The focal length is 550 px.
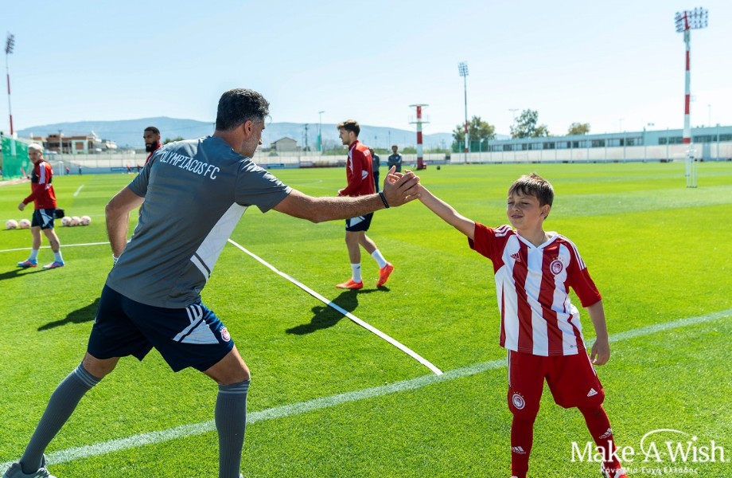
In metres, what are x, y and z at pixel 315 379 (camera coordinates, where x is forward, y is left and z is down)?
(4.46, 0.41, 1.14)

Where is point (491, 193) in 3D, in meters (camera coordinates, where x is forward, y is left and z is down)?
(24.33, -5.56, -2.03)

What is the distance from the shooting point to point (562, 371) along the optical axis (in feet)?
9.32

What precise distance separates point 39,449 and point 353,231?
5126mm

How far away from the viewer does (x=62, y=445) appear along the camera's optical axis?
3.49 metres

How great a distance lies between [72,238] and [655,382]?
12.8m

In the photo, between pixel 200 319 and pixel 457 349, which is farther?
pixel 457 349

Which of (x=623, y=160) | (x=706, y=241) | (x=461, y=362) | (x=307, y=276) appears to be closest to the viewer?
(x=461, y=362)

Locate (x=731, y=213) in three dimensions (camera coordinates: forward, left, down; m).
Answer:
(14.85, -9.89, -0.68)

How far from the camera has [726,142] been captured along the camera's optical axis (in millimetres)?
65812

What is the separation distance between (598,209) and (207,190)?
52.5 feet

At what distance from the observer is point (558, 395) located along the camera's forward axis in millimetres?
2854

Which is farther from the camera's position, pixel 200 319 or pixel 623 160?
pixel 623 160

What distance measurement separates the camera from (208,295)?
738 cm

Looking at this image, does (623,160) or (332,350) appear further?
(623,160)

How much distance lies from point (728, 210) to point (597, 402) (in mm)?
15772

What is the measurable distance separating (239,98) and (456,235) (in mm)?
9760

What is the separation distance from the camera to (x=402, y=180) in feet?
9.93

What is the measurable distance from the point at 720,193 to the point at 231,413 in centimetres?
2375

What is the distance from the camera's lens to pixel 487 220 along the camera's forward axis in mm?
14766

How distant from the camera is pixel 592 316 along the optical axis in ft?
9.61

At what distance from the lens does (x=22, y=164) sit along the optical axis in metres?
50.8

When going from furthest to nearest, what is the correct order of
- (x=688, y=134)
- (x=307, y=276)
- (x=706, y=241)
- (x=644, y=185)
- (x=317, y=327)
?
1. (x=688, y=134)
2. (x=644, y=185)
3. (x=706, y=241)
4. (x=307, y=276)
5. (x=317, y=327)
